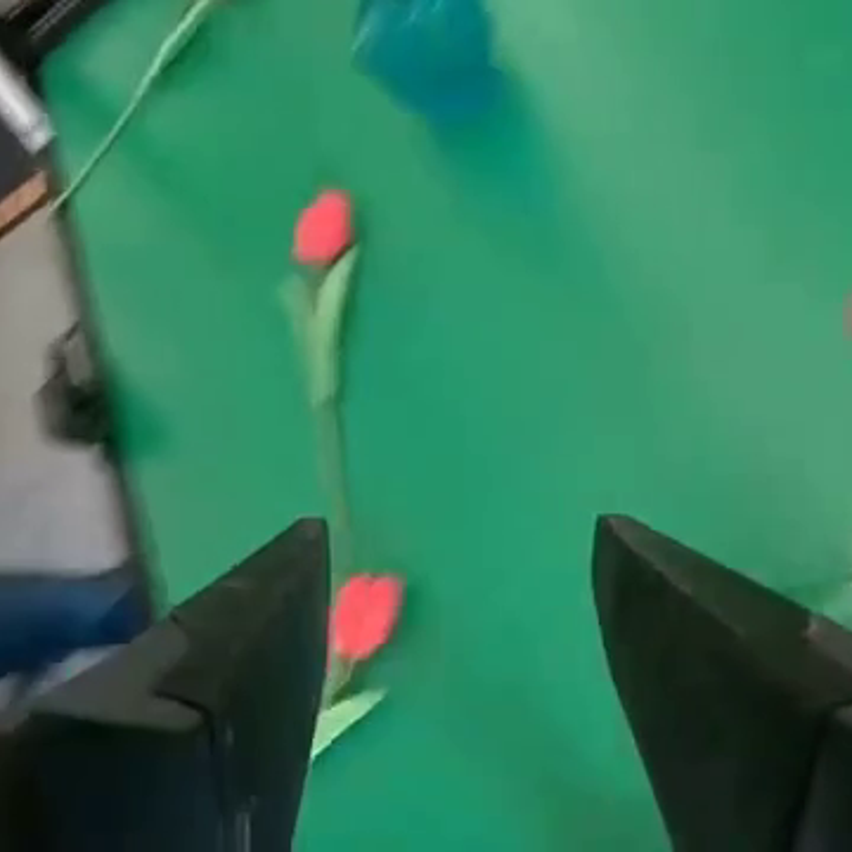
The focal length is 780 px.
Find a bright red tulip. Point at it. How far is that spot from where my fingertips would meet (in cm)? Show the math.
Where the fingertips would meet: pixel (460, 551), depth ≈ 10.9 cm
Bright red tulip: pixel (323, 233), depth ≈ 55.2 cm
Ahead = object depth - fingertip depth = 55.2 - 10.9 = 44.3 cm
Right of the fingertips ≈ -5.5 cm
Down from the fingertips ≈ -15.2 cm
Total distance = sqrt(ahead^2 + right^2 + down^2) = sqrt(44.3^2 + (-5.5)^2 + (-15.2)^2) = 47.2 cm
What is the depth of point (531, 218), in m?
0.495
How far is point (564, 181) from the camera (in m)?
0.490
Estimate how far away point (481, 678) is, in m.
0.441
